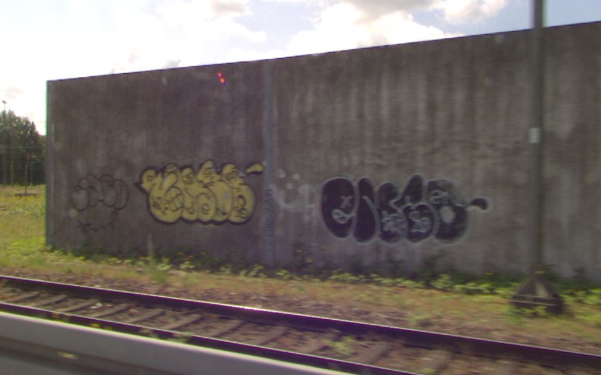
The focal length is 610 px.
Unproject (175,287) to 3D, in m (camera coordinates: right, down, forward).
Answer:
(-2.02, 1.55, 9.69)

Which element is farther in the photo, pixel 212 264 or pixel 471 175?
pixel 212 264

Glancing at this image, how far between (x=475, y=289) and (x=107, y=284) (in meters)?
5.86

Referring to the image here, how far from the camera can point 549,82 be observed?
990cm

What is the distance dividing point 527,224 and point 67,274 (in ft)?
26.4

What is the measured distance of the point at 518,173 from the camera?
10.1m

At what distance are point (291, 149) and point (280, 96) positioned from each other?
1.06m

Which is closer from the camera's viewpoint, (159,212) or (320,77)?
(320,77)

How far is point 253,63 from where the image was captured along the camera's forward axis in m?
12.4

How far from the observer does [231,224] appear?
1260 cm

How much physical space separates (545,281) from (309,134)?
5137 millimetres

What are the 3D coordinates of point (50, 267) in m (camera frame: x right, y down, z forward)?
(-4.99, 1.54, 11.87)

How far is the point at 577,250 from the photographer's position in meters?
9.74

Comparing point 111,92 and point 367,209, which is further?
point 111,92

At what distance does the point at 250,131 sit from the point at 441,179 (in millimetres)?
4004

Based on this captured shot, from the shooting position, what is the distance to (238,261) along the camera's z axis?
1252 cm

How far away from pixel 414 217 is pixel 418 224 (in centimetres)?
12

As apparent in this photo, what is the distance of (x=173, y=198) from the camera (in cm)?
1317

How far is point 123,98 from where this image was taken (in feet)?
44.8

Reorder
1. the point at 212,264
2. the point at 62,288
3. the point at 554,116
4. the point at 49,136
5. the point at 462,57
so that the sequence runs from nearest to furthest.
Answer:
the point at 62,288, the point at 554,116, the point at 462,57, the point at 212,264, the point at 49,136

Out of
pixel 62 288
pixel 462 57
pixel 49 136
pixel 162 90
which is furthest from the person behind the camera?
pixel 49 136

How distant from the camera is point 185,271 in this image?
36.3 ft

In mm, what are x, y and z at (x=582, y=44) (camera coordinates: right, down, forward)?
(4335, -2126, 9663)
